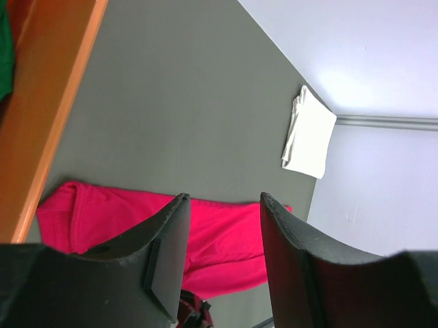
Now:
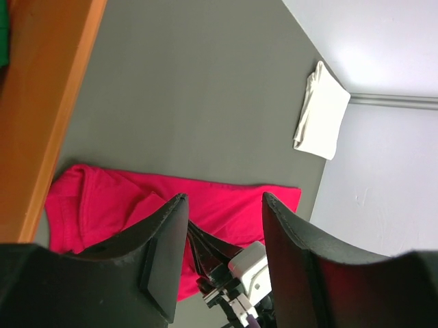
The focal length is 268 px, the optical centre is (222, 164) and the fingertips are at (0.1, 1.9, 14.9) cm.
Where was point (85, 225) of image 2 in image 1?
[76, 239]
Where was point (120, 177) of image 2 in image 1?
[110, 193]
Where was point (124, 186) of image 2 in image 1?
[115, 202]
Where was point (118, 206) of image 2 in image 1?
[107, 220]
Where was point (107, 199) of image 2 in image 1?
[98, 214]
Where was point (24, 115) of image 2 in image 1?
[22, 134]
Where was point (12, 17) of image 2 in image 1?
[18, 54]
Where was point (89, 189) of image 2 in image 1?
[81, 204]
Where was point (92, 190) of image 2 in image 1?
[83, 205]
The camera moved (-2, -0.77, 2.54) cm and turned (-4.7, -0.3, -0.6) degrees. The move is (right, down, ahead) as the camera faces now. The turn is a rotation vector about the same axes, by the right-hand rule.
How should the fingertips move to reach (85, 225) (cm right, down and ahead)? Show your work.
Same point in image 1: (76, 239)
Lens distortion: small
Corrected for the turn = (76, 239) rotated by (4.7, 0.3, 0.6) degrees = (80, 214)
Shift in y = 214 - 225 = -11 px
Pixels from centre = 214 - 164 = 50 px
Depth = (focal length * move down - pixels from centre * move ahead) / shift = (268 * (-0.77) - 50 * 2.54) / (-11) = (-206.36 - 127) / (-11) = -333.36 / (-11) = 30.3 cm
Right of the camera ≈ -15.6 cm
Down from the camera ≈ 7.0 cm
From the fingertips = (right, down, depth) - fingertips = (-15.6, 7.0, 30.3) - (0.1, 1.9, 14.9) = (-15.7, 5.1, 15.4) cm
Would closing now pinch that exact spot? no
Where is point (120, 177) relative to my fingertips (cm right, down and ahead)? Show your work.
Same point in image 1: (110, 193)
Lens distortion: small
Corrected for the turn = (110, 193) rotated by (4.7, 0.3, 0.6) degrees = (112, 170)
Shift in x = 112 - 120 = -8 px, too small to triangulate
Depth ≈ 32.4 cm
Right of the camera = (x - centre x) * depth / focal length = (120 - 222) * 32.4 / 268 = -12.3 cm
Down from the camera = (y - centre y) * depth / focal length = (177 - 164) * 32.4 / 268 = 1.6 cm
From the fingertips = (right, down, depth) - fingertips = (-12.3, 1.6, 32.4) - (0.1, 1.9, 14.9) = (-12.4, -0.3, 17.5) cm
Would closing now pinch that exact spot? no
